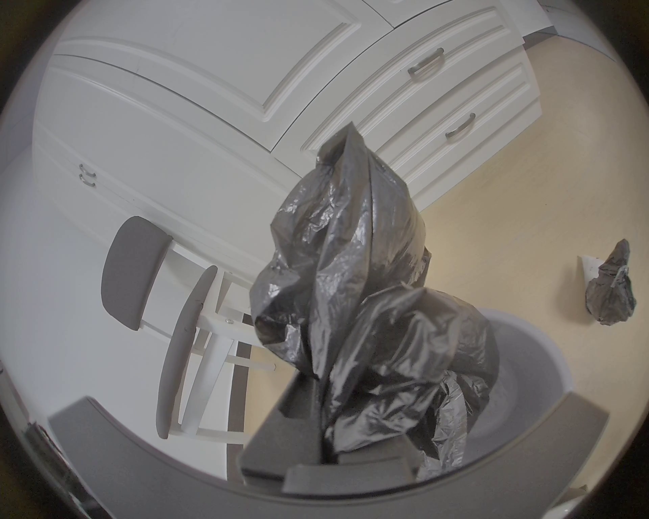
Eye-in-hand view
Is the spot at 197,189 nearer the camera than the spot at 185,220 is?
=> Yes.
Checking: how far is the spot at 242,334 from my camera right now? Roughly is fine. Say it as you would aloud.
=> Twenty-seven centimetres.
Compute the depth of the spot at 385,102 in camera coordinates. Roughly is fine. Say it as you would aloud.
=> Twenty-eight centimetres.
